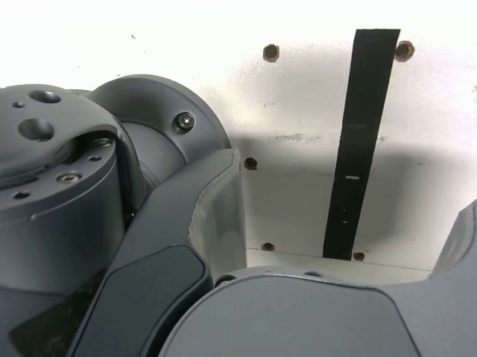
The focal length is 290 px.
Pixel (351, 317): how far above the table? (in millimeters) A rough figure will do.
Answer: Relative to the table, the height of pixel (351, 317) is 128 millimeters.
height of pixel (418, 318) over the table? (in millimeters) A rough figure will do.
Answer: Relative to the table, the height of pixel (418, 318) is 127 millimeters.
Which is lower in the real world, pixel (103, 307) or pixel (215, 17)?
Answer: Of pixel (103, 307) and pixel (215, 17), pixel (215, 17) is lower.
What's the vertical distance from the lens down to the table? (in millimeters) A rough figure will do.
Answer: The camera is 165 millimeters above the table.
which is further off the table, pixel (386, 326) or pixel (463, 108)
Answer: Of pixel (386, 326) and pixel (463, 108), pixel (386, 326) is higher.
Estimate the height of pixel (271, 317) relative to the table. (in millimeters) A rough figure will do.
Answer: Pixel (271, 317) is 131 millimeters above the table.
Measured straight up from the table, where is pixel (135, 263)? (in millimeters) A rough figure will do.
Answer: Measured up from the table, pixel (135, 263) is at 119 millimeters.
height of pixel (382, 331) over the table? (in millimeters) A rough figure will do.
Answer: Relative to the table, the height of pixel (382, 331) is 130 millimeters.
